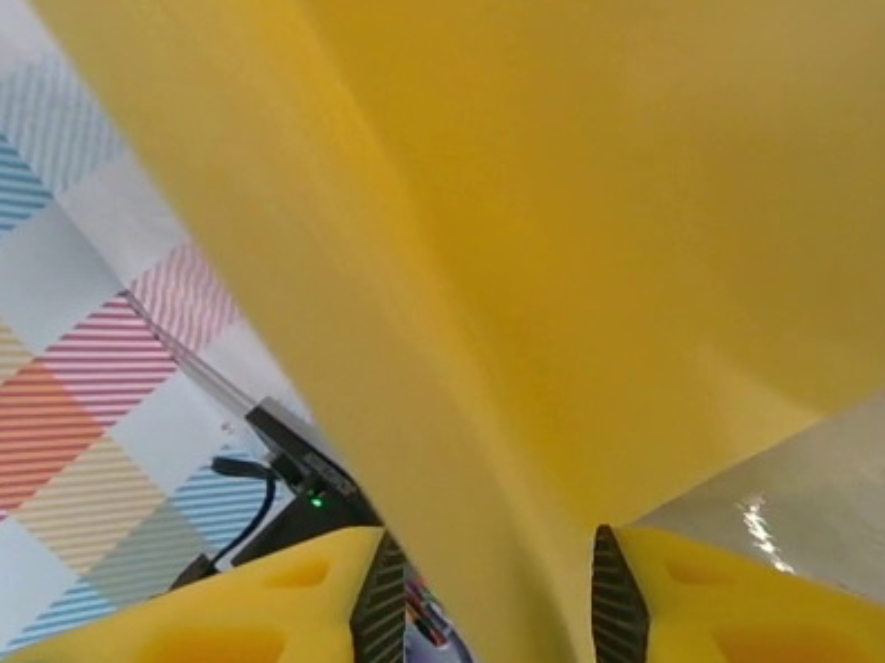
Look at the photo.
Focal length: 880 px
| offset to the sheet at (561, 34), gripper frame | 6 millimetres right, 53 millimetres up, 17 millimetres forward. |
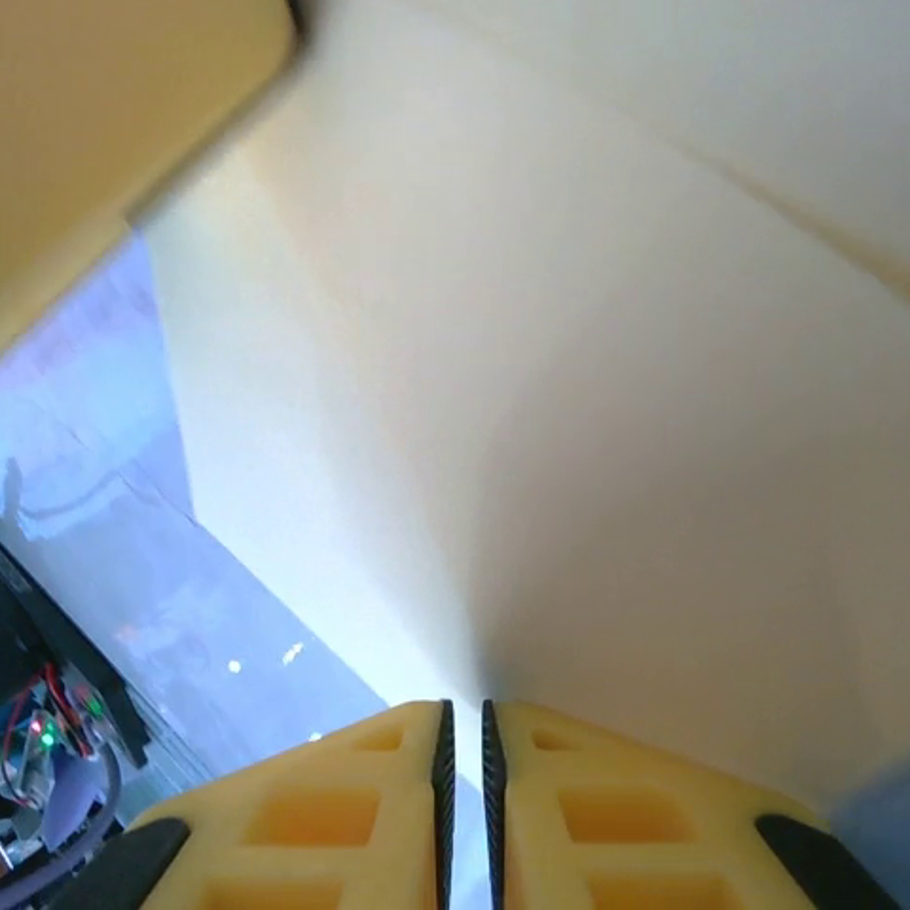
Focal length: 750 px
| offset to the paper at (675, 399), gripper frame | 14 millimetres right, 53 millimetres up, 18 millimetres back. |
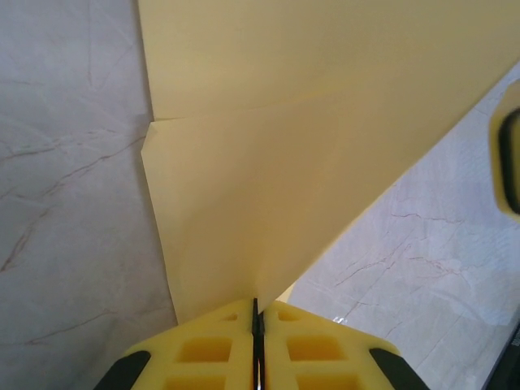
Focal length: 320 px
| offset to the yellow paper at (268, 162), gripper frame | 3 millimetres right, 37 millimetres up, 28 millimetres forward. |
